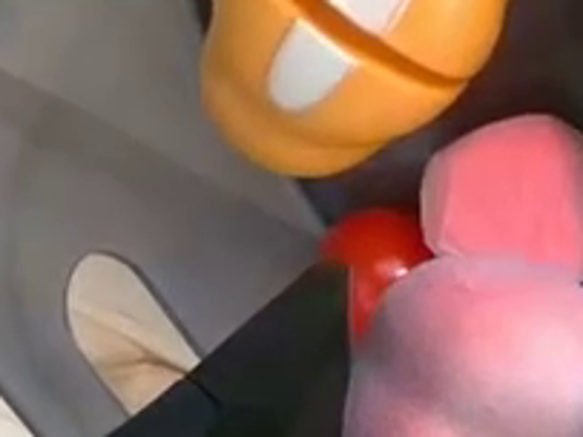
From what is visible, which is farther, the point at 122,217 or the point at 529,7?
the point at 122,217

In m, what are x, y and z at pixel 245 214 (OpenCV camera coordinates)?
(-0.008, -0.001, 0.186)

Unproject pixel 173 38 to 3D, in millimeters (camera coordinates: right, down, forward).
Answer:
(-21, -34, 175)

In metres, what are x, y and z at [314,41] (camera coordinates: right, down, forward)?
(0.003, -0.025, 0.131)

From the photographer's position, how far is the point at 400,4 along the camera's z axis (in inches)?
5.05

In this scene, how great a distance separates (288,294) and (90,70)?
0.317 ft

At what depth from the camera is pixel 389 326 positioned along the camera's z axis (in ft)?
0.308

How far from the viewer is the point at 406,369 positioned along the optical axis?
90mm

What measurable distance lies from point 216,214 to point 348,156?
0.145ft

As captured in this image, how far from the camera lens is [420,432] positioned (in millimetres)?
88

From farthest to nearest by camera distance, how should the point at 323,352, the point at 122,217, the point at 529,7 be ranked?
the point at 122,217, the point at 529,7, the point at 323,352

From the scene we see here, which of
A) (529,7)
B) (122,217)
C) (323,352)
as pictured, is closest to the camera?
(323,352)

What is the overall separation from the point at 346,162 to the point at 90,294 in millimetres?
80

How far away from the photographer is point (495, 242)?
15.2cm

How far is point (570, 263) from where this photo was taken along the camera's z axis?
15.1cm

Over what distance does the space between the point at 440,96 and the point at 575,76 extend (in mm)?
36

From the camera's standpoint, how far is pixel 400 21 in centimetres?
12.9

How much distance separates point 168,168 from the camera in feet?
0.602

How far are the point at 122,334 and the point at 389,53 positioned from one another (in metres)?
0.105

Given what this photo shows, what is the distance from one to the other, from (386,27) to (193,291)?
0.073m

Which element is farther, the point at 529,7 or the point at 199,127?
the point at 199,127

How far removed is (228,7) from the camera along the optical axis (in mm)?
139
